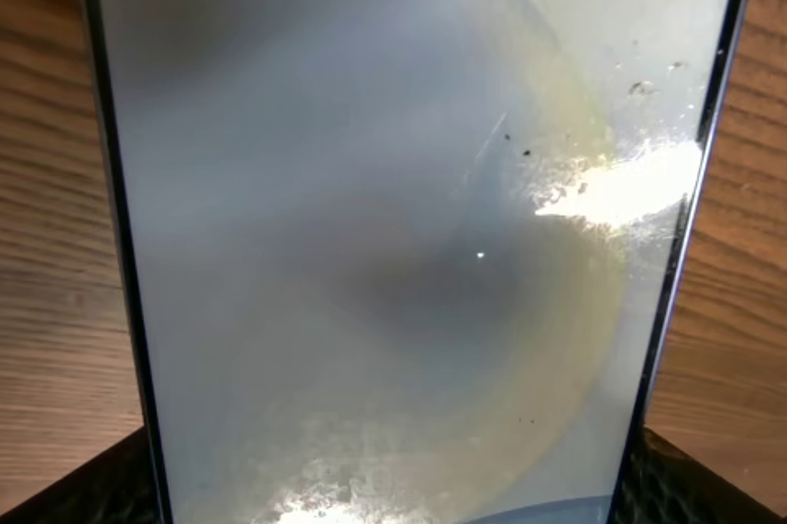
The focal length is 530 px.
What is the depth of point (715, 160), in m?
0.171
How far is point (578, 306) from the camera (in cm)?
7.2
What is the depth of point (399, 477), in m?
0.078
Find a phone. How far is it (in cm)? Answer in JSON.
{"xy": [407, 137], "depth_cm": 6.3}
